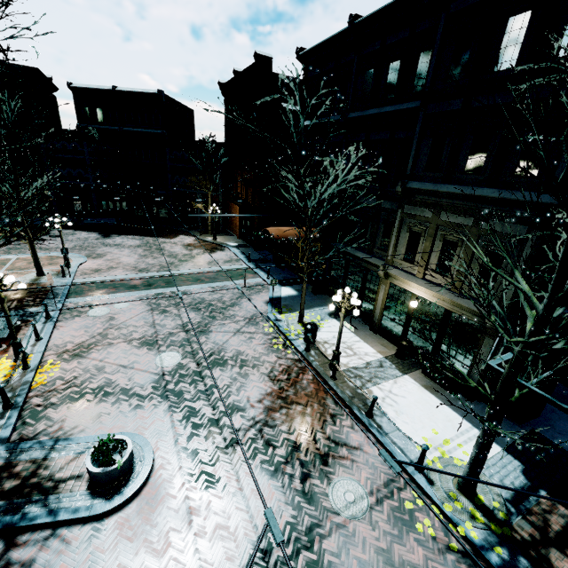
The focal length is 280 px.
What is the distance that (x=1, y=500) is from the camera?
21.6ft

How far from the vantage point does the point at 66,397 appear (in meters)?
9.63

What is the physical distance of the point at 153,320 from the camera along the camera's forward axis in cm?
1455

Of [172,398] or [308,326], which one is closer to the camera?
[172,398]

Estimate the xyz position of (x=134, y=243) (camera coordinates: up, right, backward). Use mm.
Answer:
(3859, -14291, -27141)

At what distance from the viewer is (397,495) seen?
7.48m

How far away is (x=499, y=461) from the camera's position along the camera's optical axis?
8.48 metres

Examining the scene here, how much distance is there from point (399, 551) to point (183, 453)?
19.2ft

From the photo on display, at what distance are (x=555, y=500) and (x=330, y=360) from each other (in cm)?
878

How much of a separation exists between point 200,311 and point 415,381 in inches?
438

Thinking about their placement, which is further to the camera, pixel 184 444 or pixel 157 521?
pixel 184 444

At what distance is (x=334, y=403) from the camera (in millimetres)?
10289

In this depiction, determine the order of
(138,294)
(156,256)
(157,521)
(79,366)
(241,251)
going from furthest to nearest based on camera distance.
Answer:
(241,251) → (156,256) → (138,294) → (79,366) → (157,521)

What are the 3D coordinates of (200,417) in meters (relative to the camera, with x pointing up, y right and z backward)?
(-4.36, -2.74, -9.27)

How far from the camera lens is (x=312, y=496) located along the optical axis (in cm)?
730

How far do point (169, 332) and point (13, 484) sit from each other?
24.0 feet

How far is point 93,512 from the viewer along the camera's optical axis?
647 centimetres

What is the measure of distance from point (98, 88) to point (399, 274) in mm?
37858

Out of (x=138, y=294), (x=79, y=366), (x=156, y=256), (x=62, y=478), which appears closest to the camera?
(x=62, y=478)

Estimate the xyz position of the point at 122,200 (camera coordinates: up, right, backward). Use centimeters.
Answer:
(1067, -2060, -3612)

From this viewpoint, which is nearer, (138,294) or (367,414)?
(367,414)

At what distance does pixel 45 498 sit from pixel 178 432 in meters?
3.16

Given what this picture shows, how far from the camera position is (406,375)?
11805 millimetres
